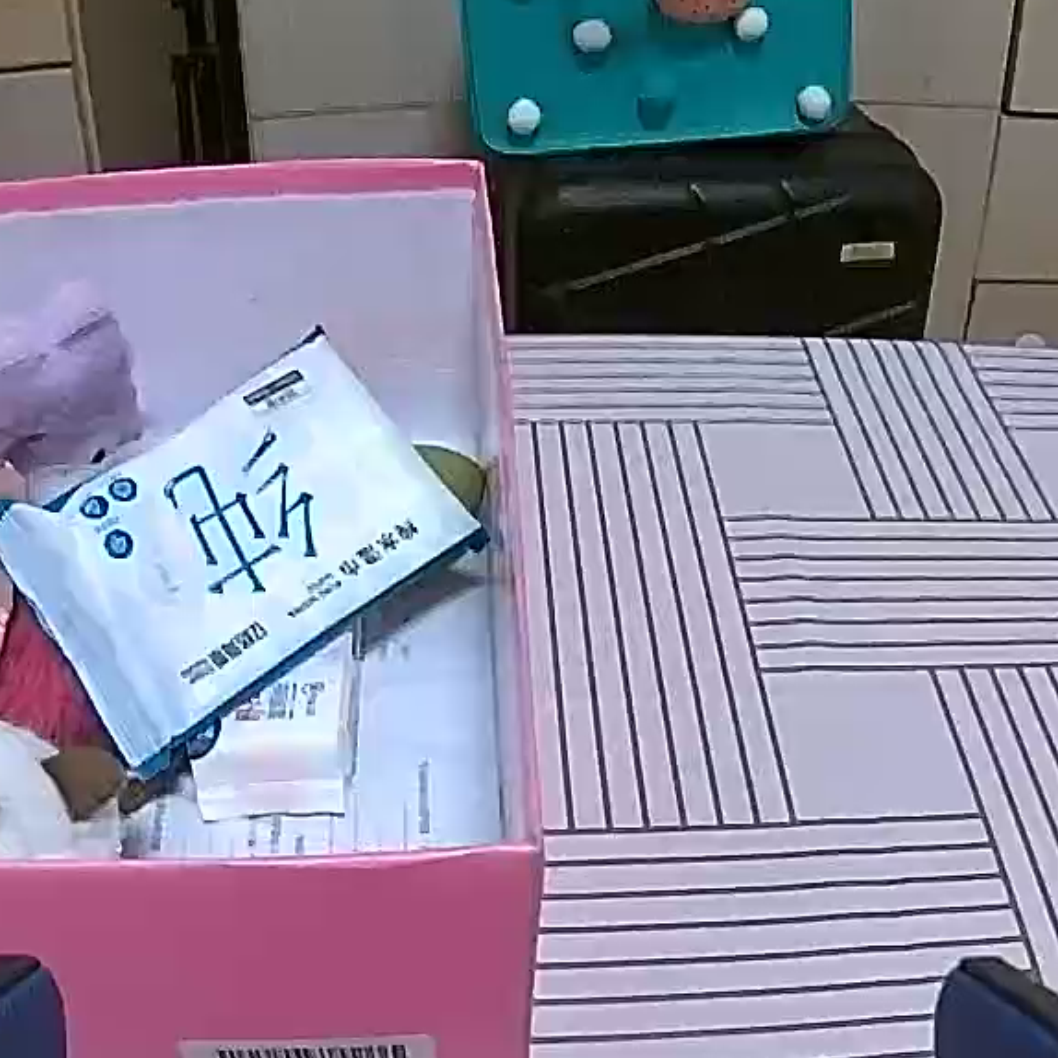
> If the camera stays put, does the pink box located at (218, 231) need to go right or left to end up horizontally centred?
Right.
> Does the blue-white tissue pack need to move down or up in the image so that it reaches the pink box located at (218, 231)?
Up.
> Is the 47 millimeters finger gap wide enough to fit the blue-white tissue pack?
No.
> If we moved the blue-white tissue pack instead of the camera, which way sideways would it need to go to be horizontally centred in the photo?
Right.
